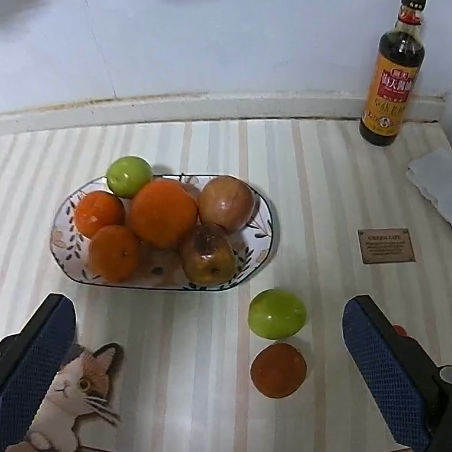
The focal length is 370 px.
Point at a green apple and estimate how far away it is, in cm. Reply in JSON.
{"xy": [277, 313], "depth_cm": 34.2}
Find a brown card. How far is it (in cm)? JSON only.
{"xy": [382, 246], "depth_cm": 42.0}
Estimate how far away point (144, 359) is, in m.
0.37
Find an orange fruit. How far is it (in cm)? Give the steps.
Pixel: (162, 214)
Endpoints: (140, 238), (185, 188)
Apparent size = √((185 - 140)² + (238 - 188)²) = 67 px
Real size ≈ 7.3 cm
Distance = focal length · real size / apparent size = 370 · 7.3 / 67 = 40.3 cm
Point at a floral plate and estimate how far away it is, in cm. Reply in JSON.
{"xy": [159, 272], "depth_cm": 41.7}
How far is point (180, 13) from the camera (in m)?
0.43
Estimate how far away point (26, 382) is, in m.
0.07
